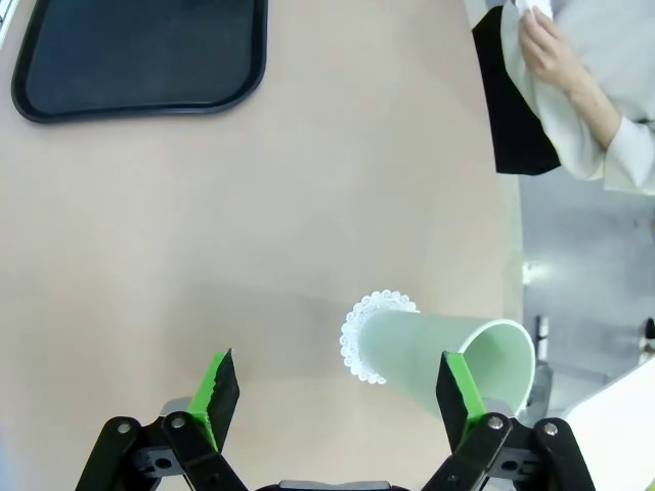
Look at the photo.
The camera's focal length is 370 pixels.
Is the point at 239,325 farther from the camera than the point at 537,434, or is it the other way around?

point at 239,325

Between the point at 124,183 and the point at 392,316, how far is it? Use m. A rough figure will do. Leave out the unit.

0.26

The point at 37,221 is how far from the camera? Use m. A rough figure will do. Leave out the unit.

0.27

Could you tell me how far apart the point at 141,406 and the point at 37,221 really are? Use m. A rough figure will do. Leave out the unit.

0.20

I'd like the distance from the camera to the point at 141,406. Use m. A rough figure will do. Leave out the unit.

0.30

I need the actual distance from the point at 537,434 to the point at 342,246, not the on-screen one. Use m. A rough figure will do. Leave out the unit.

0.27

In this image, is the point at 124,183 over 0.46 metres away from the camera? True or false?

false

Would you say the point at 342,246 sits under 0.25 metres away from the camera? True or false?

false

